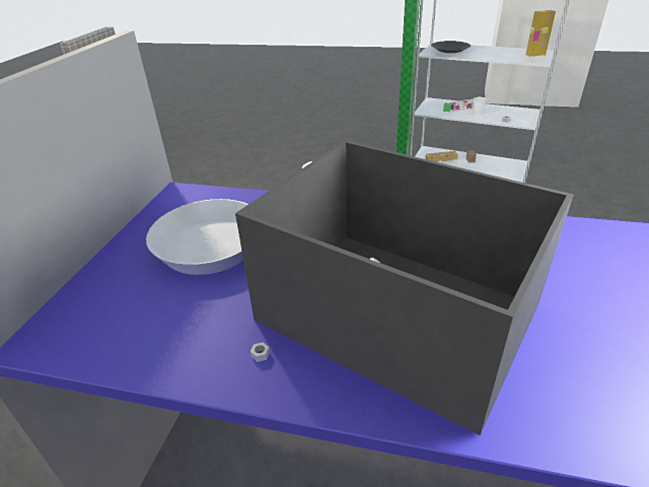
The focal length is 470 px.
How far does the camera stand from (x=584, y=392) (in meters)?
0.67

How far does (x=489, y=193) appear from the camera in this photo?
2.487 feet

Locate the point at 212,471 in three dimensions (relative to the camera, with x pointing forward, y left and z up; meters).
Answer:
(1.279, 0.307, -0.624)

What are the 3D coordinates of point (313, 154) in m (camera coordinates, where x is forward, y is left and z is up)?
(2.884, 0.066, 0.548)

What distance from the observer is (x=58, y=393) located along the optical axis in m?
0.93

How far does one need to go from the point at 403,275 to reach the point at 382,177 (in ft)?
1.14

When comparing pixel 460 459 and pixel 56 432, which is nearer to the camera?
pixel 460 459

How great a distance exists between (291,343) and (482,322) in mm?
345

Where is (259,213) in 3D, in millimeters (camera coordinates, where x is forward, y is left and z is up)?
(719, 101, 46)

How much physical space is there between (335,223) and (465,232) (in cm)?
25.5

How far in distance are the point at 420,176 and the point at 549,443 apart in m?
0.45

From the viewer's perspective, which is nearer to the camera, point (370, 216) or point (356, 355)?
point (356, 355)

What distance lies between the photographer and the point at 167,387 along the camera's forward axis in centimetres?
70.5

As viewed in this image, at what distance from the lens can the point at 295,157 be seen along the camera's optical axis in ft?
9.38

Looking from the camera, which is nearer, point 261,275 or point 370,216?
point 261,275

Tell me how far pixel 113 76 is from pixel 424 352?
2.775 feet

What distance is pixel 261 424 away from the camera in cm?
67.0

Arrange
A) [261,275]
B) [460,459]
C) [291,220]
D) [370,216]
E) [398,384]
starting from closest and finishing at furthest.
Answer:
[460,459], [398,384], [261,275], [291,220], [370,216]

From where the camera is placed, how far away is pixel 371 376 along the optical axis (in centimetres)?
69.6

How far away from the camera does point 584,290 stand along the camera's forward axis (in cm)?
84.2

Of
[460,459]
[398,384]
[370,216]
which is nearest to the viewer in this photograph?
[460,459]

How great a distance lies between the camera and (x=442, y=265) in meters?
0.89

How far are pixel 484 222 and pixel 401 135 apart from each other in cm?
170.4
